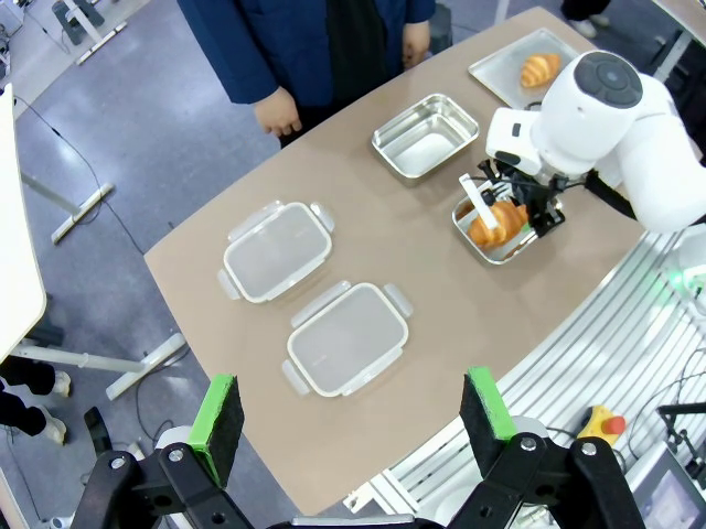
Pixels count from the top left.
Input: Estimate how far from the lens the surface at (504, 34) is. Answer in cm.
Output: about 83.0 cm
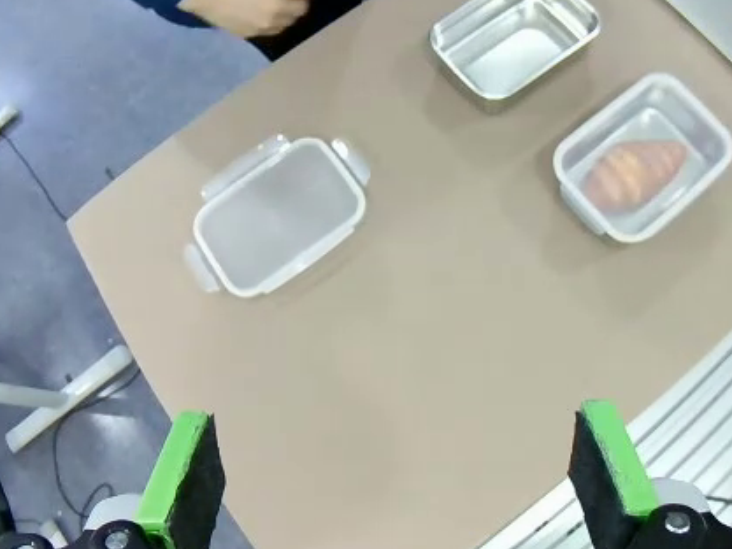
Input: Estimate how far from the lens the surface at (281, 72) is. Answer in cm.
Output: about 77.1 cm
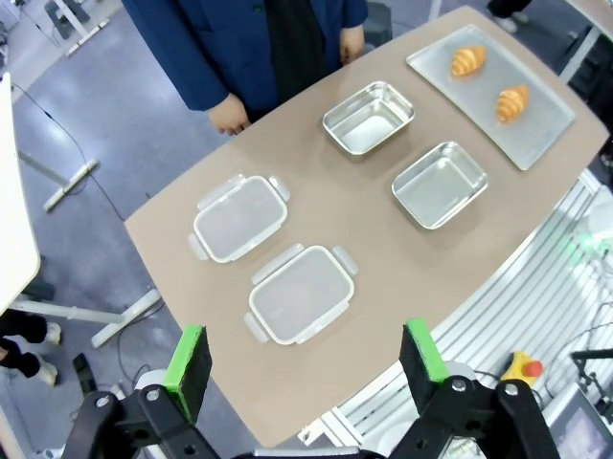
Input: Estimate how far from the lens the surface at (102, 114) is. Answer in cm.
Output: about 201.4 cm
